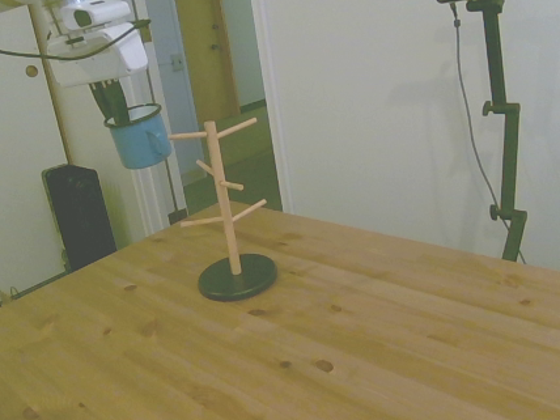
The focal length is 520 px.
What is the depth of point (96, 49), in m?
0.77
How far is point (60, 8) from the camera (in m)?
0.74
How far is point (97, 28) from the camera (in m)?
0.73
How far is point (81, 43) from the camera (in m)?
0.78
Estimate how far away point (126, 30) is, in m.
0.74
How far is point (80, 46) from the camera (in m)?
0.79
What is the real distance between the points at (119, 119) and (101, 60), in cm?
10.1
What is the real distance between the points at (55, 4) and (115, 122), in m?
0.19
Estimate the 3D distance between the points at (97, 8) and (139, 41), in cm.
7.0
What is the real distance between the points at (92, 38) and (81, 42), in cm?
3.4
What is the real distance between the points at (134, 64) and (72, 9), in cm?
11.3
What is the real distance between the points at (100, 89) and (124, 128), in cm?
7.2
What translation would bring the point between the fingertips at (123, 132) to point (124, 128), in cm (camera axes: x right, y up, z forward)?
0.5, 0.6, -0.9
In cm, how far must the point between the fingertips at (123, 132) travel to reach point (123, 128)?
1.3
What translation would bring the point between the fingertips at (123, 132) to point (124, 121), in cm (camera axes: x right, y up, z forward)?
0.6, 1.9, -1.1
